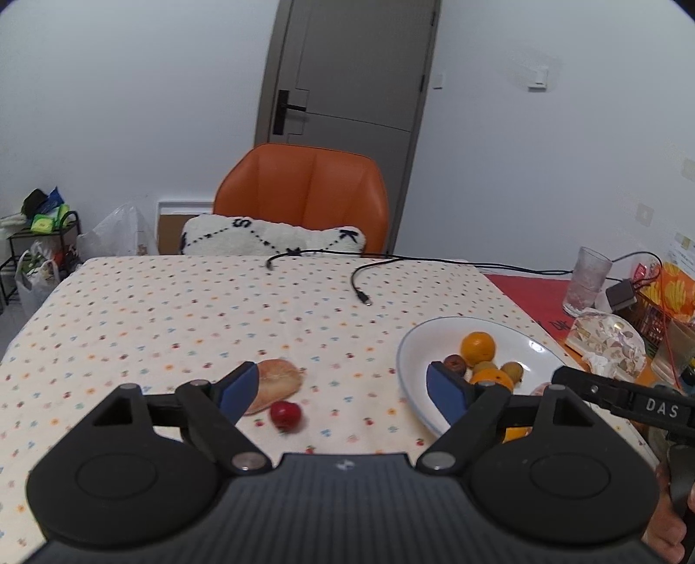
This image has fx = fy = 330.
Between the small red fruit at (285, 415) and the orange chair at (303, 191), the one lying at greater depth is the orange chair.
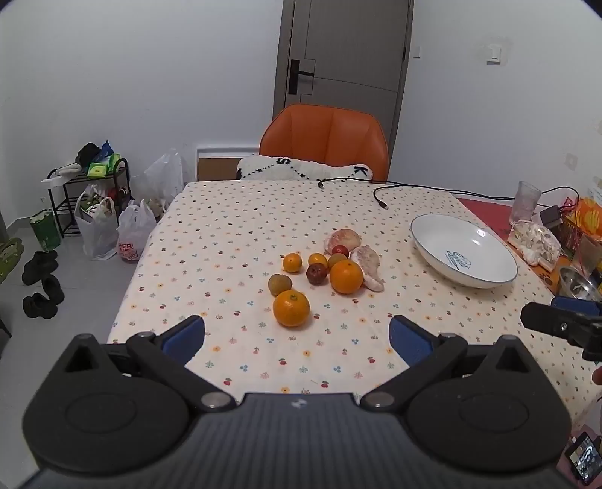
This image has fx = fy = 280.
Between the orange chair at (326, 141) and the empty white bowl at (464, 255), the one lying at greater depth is the orange chair.
